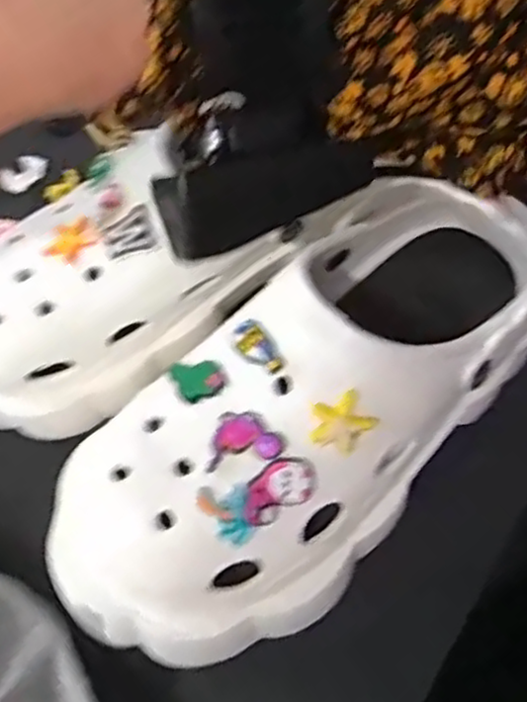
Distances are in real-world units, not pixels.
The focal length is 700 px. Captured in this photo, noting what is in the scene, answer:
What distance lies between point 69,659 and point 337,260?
0.213 m

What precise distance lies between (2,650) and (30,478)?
0.077m

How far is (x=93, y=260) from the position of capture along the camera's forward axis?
1.071 feet

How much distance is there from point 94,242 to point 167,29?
0.562 ft

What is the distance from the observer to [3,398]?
1.128ft

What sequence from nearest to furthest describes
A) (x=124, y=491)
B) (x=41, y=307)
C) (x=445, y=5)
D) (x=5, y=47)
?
1. (x=5, y=47)
2. (x=445, y=5)
3. (x=124, y=491)
4. (x=41, y=307)

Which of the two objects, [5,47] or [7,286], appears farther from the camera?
[7,286]

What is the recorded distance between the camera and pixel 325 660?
340 millimetres

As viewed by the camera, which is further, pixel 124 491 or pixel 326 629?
pixel 326 629

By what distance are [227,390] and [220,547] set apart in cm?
6.1

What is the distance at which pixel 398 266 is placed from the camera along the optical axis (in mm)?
358

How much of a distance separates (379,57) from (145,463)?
7.09 inches

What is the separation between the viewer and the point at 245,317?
30.3cm

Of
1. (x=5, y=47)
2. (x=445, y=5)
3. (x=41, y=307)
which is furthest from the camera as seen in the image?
(x=41, y=307)

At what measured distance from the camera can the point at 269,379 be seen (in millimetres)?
292

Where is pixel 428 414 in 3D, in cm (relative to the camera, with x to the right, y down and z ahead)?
(7.2, 2.7, 30.8)

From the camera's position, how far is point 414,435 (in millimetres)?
309

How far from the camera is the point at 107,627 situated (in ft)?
0.995

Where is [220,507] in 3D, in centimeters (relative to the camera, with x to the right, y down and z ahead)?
(-1.6, 6.0, 28.5)

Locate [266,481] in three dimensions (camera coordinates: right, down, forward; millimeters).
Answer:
(1, 50, 286)

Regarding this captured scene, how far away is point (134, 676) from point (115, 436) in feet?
0.349

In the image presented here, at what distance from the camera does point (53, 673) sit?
32.0cm

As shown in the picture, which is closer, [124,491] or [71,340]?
[124,491]
